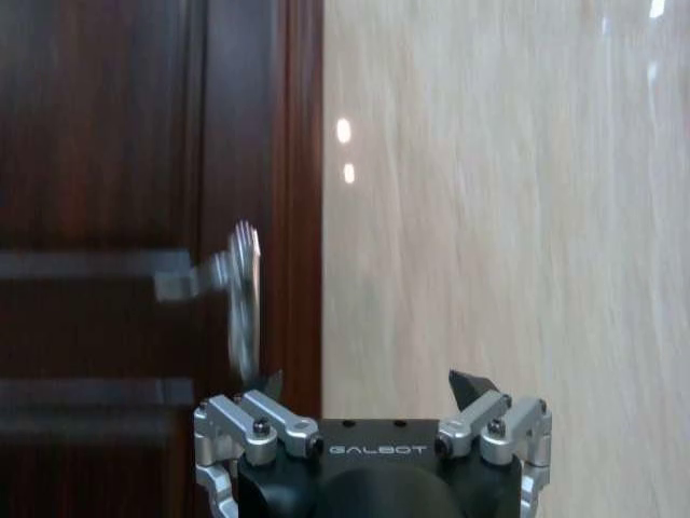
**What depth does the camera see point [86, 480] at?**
0.502 metres

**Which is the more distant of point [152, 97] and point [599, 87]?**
Point [152, 97]

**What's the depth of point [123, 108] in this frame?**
0.518 metres

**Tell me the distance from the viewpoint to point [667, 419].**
0.372 metres

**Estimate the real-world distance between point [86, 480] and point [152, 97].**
0.428 metres

